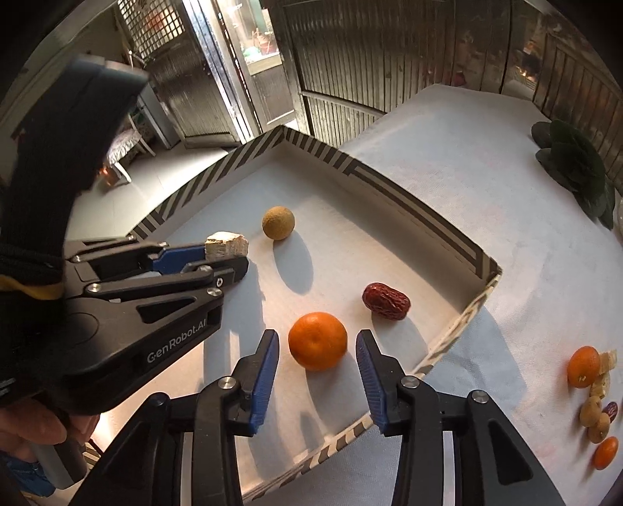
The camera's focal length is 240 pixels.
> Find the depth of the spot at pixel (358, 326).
141 millimetres
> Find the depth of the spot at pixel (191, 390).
137 millimetres
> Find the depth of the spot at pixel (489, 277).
114 millimetres
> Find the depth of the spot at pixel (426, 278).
146 millimetres
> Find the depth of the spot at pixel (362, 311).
145 millimetres
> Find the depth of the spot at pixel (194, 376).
141 millimetres
